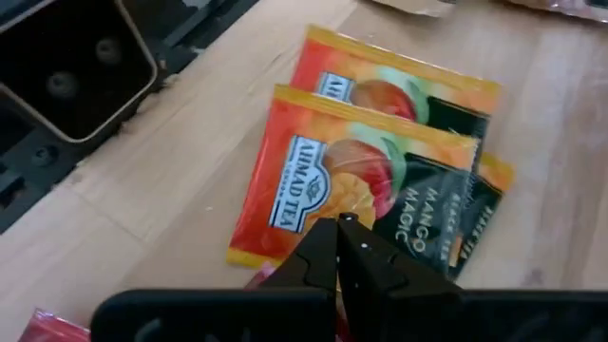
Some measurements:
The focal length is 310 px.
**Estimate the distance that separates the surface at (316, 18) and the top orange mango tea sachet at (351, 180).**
10.1 centimeters

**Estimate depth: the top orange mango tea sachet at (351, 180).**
10.4 centimeters

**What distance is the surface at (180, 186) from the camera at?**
11.7 centimeters

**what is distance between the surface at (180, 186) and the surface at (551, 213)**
15.0 centimeters

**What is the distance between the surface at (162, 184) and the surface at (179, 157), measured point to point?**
1.3 centimeters

